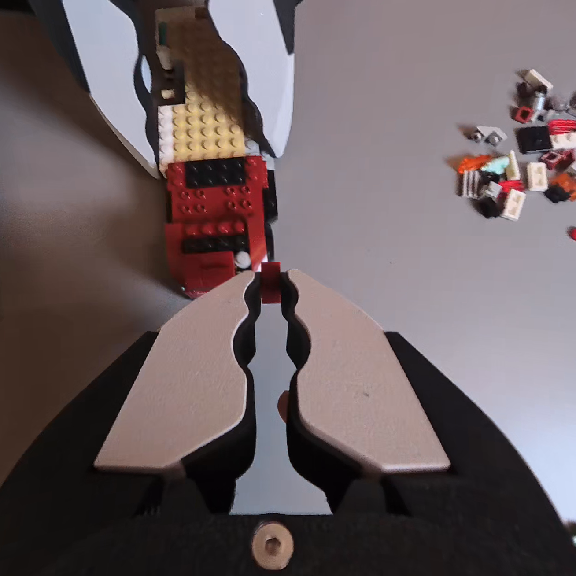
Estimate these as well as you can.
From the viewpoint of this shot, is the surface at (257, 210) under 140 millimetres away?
No.
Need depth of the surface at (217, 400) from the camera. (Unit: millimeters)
Around 75 millimetres.
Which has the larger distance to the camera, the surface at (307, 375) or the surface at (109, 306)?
The surface at (109, 306).
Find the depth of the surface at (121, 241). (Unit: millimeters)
Around 209 millimetres.
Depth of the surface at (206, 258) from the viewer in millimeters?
Around 168 millimetres.
